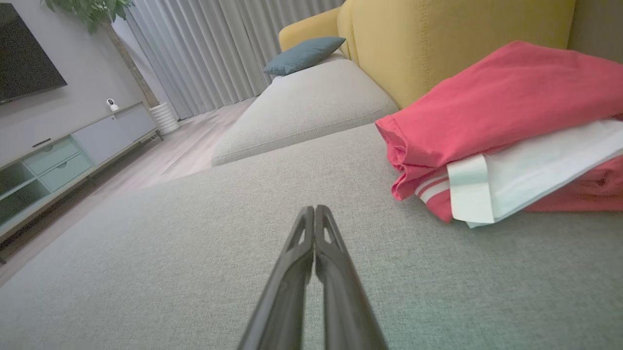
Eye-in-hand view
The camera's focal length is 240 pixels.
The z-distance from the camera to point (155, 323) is 0.203 meters.
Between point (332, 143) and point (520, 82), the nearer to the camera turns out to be point (520, 82).
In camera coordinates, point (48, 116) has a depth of 2.034 meters.
